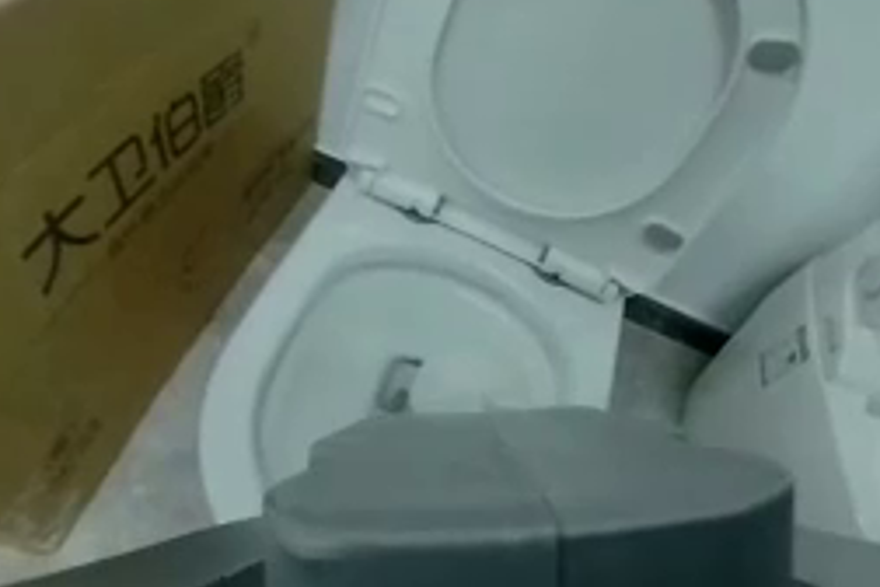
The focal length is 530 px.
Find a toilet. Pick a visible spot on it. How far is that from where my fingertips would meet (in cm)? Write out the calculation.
Where the fingertips would meet: pixel (538, 470), depth ≈ 11.0 cm
Toilet: pixel (588, 40), depth ≈ 42.5 cm
Forward = object depth - fingertip depth = 42.5 - 11.0 = 31.5 cm
Right of the fingertips ≈ 6.4 cm
Down from the fingertips ≈ -21.1 cm
Straight-line distance = √(forward² + right² + down²) = √(31.5² + 6.4² + (-21.1)²) = 38.5 cm
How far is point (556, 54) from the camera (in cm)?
43.8
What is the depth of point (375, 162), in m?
0.533
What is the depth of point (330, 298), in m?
0.547
